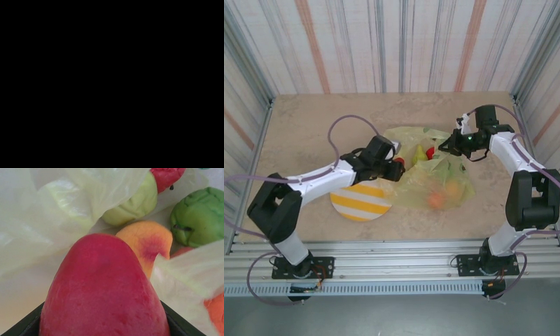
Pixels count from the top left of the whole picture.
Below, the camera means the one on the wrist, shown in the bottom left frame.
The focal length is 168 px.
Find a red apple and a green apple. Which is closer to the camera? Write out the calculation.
Red apple: at (104, 299), depth ≈ 7.0 cm
Green apple: at (204, 215), depth ≈ 18.0 cm
Compare the depths: 7.0 < 18.0
Answer: red apple
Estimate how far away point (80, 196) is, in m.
0.194
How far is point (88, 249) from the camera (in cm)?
8.5
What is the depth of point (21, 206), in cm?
18.2
